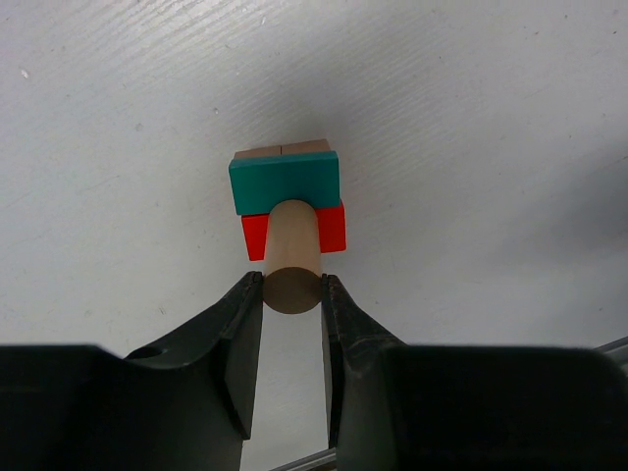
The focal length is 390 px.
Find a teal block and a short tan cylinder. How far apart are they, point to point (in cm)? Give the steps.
Teal block: at (265, 182), depth: about 17.7 cm
Short tan cylinder: at (292, 270), depth: about 13.9 cm
Offset across the image: about 4.0 cm
Depth offset = 17.7 - 13.9 = 3.8 cm
Distance = sqrt(offset across the image^2 + depth offset^2) = sqrt(4.0^2 + 3.8^2) = 5.5 cm
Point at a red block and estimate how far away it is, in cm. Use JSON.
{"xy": [332, 226], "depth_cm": 19.1}
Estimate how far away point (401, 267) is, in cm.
25.0
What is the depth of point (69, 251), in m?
0.231
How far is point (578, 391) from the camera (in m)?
0.032
